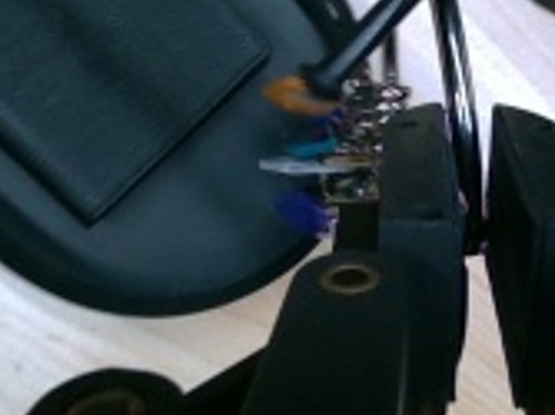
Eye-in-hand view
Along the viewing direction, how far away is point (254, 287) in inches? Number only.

11.8

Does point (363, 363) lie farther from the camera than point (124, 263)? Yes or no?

No

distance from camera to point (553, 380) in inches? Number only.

3.2

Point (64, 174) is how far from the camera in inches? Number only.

10.9

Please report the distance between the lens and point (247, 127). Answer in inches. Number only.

11.6

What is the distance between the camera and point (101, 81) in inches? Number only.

11.1

